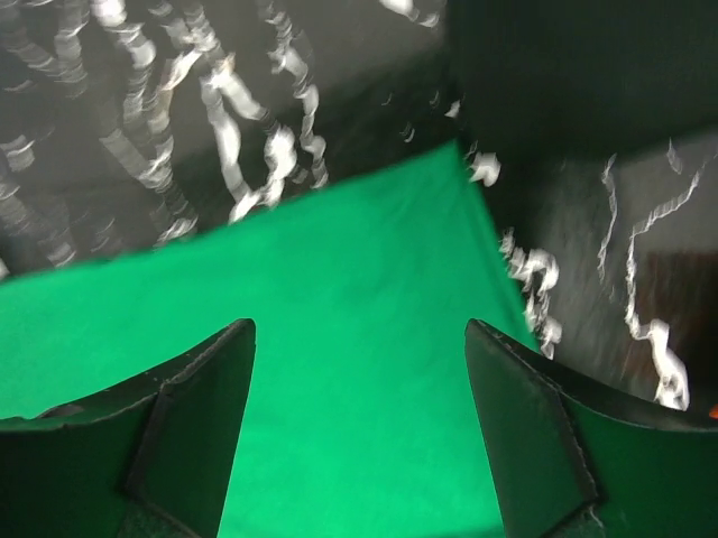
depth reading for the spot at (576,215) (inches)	7.8
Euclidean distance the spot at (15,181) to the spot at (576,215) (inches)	12.2
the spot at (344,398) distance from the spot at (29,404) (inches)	9.2
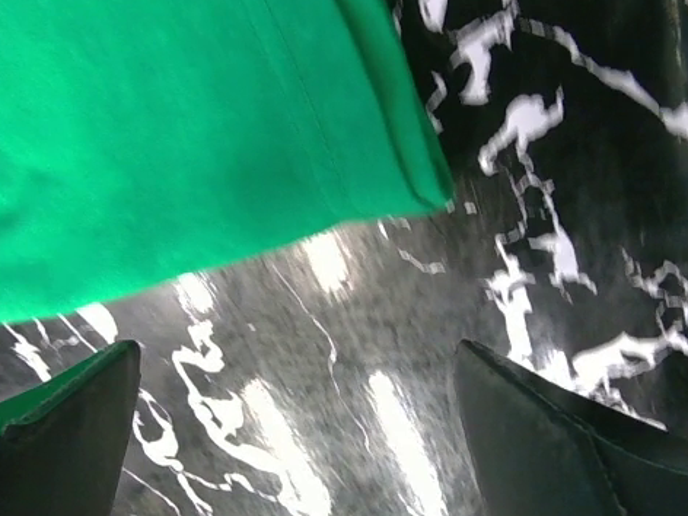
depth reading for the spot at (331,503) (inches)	9.4
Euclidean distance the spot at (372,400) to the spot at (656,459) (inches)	5.2
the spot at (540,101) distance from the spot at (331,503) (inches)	7.2
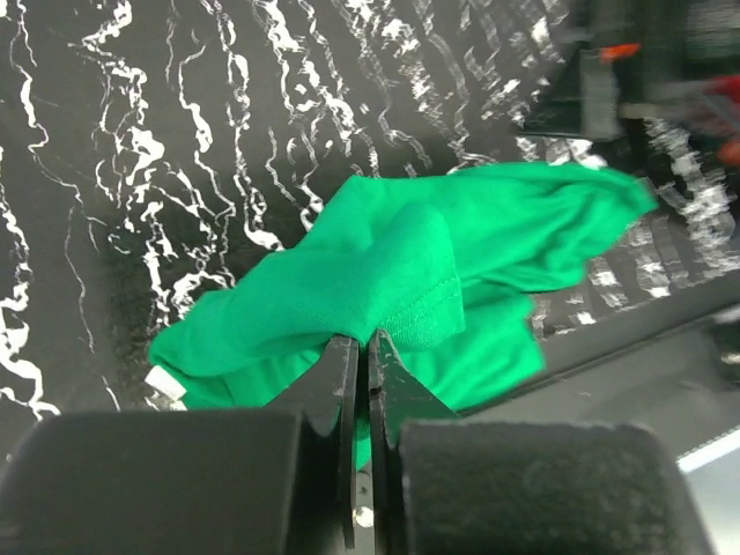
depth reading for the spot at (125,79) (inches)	17.1
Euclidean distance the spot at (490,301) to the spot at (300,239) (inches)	7.7
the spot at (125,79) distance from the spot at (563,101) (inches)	15.7
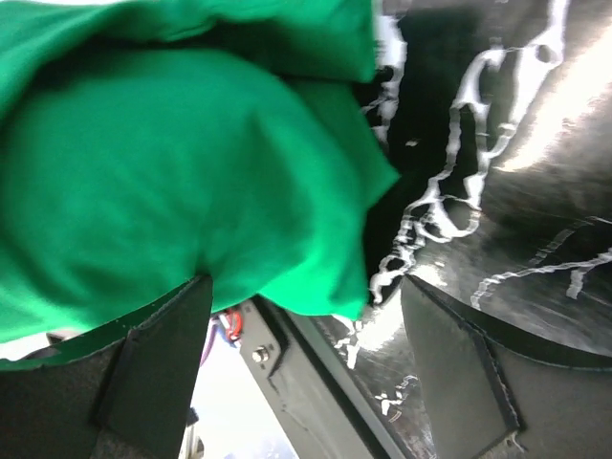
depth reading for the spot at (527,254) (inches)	5.3
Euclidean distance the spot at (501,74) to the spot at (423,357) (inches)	3.9
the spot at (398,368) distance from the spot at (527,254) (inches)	4.1
